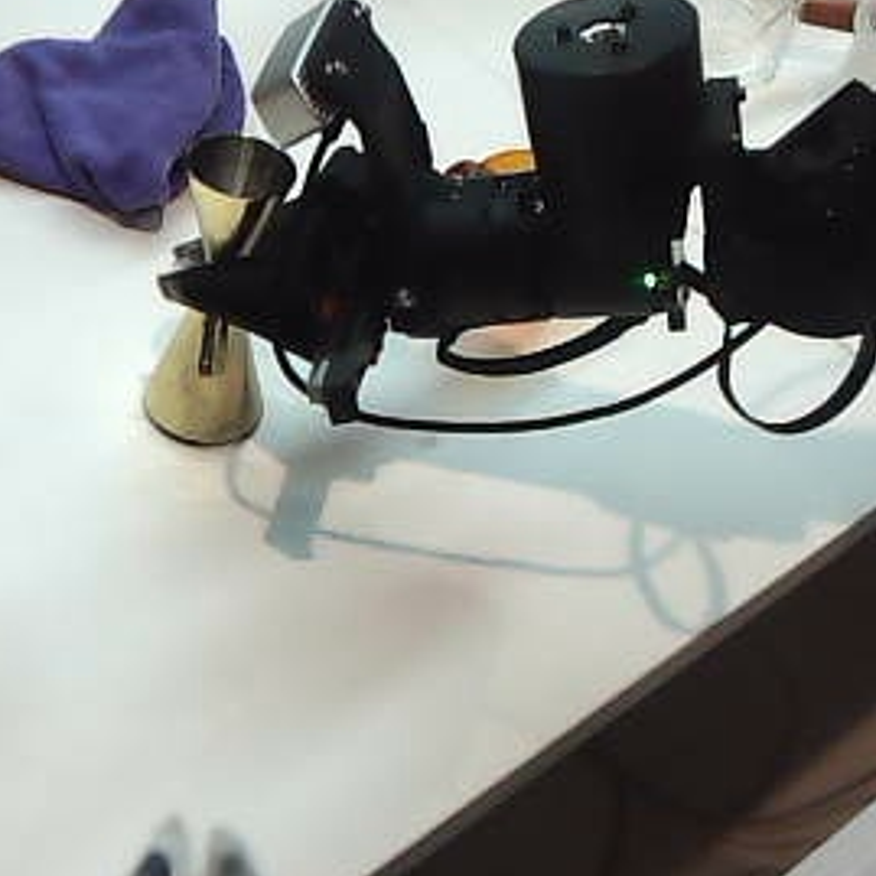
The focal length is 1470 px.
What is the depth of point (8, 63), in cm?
74.5
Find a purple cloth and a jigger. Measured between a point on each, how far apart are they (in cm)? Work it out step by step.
Purple cloth: pixel (86, 118), depth ≈ 72.7 cm
Jigger: pixel (200, 392), depth ≈ 62.1 cm
Difference in the image plane ≈ 14.5 cm
Depth difference = 72.7 − 62.1 = 10.6 cm
Distance = √(difference in the image plane² + depth difference²) = √(14.5² + 10.6²) = 18.0 cm
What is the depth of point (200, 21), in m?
0.760
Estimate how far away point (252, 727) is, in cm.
54.0
